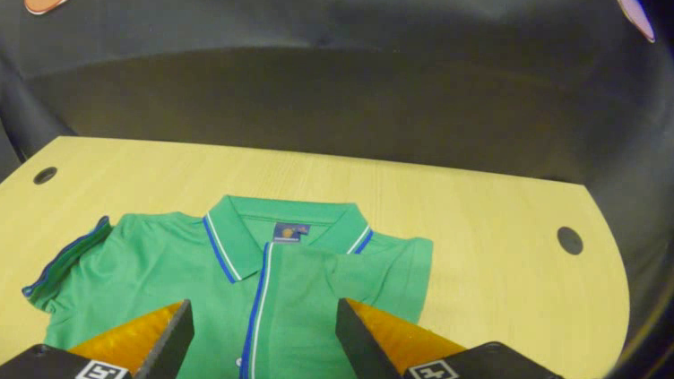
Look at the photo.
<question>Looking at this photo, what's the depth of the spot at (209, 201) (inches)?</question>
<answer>Roughly 12.4 inches.</answer>
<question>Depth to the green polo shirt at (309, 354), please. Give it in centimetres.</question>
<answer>Somewhere near 18.7 centimetres.</answer>
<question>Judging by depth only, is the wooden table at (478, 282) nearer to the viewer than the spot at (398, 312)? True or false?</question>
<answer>False</answer>
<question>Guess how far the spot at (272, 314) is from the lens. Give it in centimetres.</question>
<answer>About 20.9 centimetres from the camera.</answer>
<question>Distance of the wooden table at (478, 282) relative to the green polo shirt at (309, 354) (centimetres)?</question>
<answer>Around 18.3 centimetres.</answer>
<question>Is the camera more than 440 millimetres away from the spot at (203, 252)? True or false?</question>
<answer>False</answer>
